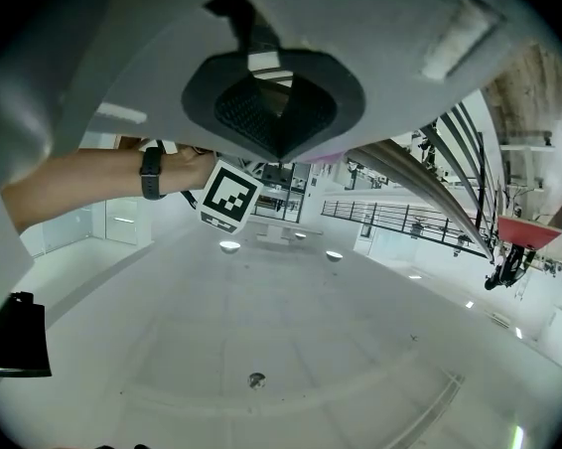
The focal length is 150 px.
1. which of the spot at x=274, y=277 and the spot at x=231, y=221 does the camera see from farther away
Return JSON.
{"value": "spot at x=274, y=277"}
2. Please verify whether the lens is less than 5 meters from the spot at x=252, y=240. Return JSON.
{"value": false}
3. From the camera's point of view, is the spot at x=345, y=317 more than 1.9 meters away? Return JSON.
{"value": true}
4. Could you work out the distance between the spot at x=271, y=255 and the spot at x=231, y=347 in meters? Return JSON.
{"value_m": 4.35}
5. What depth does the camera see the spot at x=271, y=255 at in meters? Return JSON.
{"value_m": 6.36}
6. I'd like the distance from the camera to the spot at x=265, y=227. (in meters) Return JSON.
{"value_m": 7.13}
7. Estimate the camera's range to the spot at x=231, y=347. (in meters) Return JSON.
{"value_m": 2.11}
